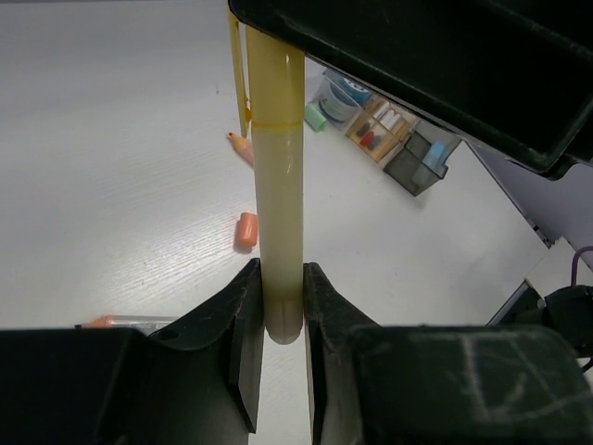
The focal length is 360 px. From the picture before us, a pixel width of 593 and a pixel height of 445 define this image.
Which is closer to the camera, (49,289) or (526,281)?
(49,289)

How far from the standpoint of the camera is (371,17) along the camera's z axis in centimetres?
7.2

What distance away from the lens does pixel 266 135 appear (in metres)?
0.10

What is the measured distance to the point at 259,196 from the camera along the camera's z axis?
10.7 cm

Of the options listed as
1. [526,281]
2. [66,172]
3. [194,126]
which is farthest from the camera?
[526,281]

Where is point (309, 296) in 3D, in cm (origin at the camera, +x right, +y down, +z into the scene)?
(0.3, 2.0, 10.5)

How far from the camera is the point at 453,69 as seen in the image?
0.07 m

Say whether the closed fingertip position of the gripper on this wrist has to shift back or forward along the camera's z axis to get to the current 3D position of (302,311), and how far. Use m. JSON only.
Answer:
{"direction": "back", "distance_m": 0.059}

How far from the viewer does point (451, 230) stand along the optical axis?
0.61 metres

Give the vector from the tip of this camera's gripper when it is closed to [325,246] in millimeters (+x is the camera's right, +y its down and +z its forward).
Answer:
(41, 8, 338)

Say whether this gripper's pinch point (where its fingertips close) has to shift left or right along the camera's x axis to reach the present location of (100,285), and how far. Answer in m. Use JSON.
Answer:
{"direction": "left", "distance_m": 0.191}

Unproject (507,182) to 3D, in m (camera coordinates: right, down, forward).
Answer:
(0.439, -0.096, 0.759)

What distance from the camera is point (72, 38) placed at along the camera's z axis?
46.7cm

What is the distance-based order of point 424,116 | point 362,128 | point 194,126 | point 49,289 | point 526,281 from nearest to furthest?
1. point 424,116
2. point 49,289
3. point 194,126
4. point 362,128
5. point 526,281

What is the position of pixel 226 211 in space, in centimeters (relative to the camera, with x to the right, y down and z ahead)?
(-9.0, -2.0, 44.9)

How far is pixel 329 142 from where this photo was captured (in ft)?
1.90

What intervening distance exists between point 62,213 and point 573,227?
855mm

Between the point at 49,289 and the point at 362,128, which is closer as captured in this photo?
the point at 49,289

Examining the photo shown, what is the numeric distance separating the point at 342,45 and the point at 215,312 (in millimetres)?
68

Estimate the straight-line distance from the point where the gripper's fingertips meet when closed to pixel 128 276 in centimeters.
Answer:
28.0

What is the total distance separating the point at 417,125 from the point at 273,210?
1.911ft

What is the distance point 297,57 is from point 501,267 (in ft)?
2.11

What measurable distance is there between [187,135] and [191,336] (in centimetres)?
44.3

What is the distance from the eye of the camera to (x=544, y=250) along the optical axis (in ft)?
2.26

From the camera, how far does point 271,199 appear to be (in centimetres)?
10.5

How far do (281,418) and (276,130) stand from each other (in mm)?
348

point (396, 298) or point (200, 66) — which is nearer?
point (396, 298)
